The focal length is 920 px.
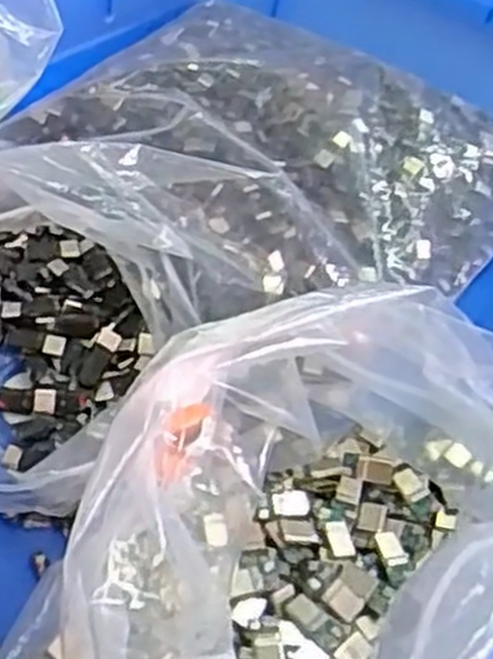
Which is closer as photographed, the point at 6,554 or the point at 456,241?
the point at 6,554

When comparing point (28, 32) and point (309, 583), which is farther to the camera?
point (28, 32)

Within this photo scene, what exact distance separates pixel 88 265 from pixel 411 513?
14.9 cm

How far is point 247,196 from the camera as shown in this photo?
0.369m

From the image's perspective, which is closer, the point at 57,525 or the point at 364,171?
the point at 57,525

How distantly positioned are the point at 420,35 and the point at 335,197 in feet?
0.417

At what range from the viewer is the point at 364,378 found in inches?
12.31

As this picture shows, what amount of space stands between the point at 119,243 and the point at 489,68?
22.6 cm

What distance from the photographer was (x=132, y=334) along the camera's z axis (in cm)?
33.5

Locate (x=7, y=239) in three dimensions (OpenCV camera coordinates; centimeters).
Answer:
(-9.5, -3.6, 35.8)

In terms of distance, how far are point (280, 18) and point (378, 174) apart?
13.5cm

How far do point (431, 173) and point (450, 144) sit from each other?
2.3 centimetres

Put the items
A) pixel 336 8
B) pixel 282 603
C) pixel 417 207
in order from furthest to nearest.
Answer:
pixel 336 8 > pixel 417 207 > pixel 282 603

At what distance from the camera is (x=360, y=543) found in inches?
11.52

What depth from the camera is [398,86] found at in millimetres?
430

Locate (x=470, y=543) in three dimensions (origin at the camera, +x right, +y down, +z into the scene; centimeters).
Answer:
(5.3, 5.1, 24.2)

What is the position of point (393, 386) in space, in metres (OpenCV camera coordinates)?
(0.046, 0.017, 0.310)

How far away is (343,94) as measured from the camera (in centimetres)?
41.4

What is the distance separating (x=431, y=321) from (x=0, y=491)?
137mm

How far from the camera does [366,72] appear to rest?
17.03 inches

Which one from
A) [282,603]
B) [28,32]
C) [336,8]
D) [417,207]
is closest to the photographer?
[282,603]

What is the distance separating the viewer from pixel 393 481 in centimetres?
30.9

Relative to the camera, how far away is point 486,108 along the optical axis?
0.446 m
